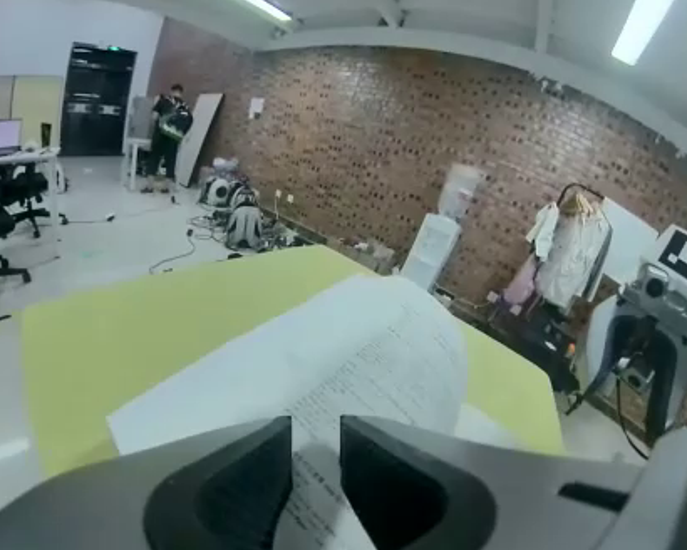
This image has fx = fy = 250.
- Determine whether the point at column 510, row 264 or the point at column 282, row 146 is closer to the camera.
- the point at column 510, row 264
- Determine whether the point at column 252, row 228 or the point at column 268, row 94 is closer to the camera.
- the point at column 252, row 228
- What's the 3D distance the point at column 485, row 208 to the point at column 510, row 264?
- 57 cm
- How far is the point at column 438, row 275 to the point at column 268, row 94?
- 354 cm
